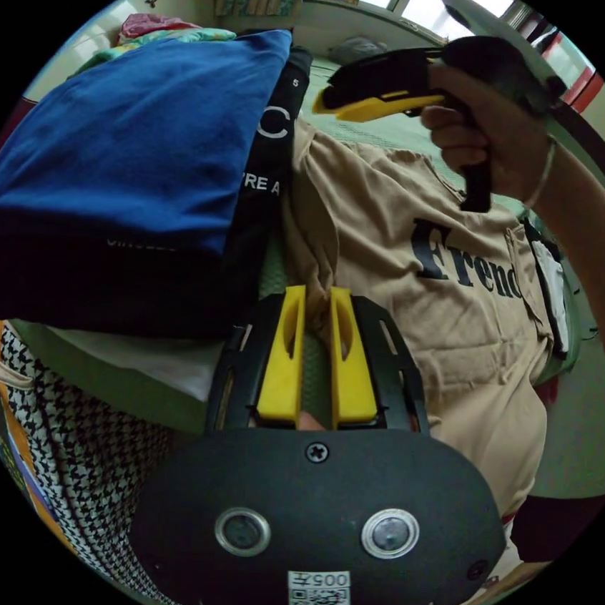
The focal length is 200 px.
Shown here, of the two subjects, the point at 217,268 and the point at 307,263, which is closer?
the point at 217,268

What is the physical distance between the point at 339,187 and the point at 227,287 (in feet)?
0.564

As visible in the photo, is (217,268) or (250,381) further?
(217,268)

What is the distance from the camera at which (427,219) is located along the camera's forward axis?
21.2 cm

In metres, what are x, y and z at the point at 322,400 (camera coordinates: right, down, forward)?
(0.016, 0.086, 0.165)

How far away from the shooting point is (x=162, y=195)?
99 mm

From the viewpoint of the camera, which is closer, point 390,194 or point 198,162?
point 198,162

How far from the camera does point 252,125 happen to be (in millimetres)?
120

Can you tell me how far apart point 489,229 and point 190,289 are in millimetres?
450

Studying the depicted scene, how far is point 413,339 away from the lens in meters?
0.185

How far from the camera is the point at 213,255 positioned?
122 millimetres

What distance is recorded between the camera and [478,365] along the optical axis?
0.189 meters

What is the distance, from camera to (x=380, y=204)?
0.693 ft

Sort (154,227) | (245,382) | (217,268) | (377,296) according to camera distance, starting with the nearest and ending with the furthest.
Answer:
(245,382), (154,227), (217,268), (377,296)

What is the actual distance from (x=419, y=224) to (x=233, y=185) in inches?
8.46

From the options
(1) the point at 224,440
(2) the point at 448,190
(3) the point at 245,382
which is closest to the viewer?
(1) the point at 224,440

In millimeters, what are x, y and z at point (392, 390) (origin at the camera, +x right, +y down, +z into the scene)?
(33, 34, 67)

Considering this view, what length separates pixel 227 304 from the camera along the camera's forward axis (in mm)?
134

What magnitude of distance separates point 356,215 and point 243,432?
224 millimetres

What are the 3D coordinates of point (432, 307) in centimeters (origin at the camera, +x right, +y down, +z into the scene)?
(14.5, 0.6, 19.6)

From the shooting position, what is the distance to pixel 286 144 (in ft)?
0.487

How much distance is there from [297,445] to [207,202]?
13.5 cm

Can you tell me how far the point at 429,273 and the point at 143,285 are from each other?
267 millimetres
